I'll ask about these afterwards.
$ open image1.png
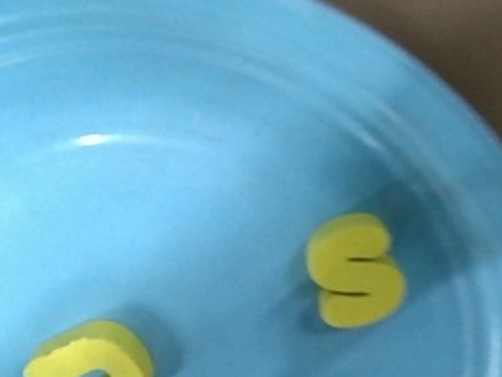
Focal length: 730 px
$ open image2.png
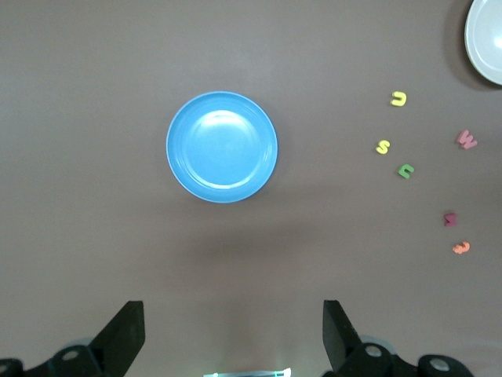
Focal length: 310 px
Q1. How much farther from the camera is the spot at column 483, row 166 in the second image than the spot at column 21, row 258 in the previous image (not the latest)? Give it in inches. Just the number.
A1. 17

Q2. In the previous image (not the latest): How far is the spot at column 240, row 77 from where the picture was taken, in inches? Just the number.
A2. 6

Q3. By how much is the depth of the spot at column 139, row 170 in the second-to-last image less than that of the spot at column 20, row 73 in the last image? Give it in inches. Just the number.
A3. 15

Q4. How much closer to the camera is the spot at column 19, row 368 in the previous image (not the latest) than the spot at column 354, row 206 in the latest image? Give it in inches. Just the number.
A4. 17

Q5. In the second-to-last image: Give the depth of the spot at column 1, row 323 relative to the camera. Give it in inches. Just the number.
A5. 7

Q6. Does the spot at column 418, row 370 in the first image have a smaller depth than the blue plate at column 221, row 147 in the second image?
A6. yes

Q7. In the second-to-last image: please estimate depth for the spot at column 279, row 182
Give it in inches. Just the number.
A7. 6

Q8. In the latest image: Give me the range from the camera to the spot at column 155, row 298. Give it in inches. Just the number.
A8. 25

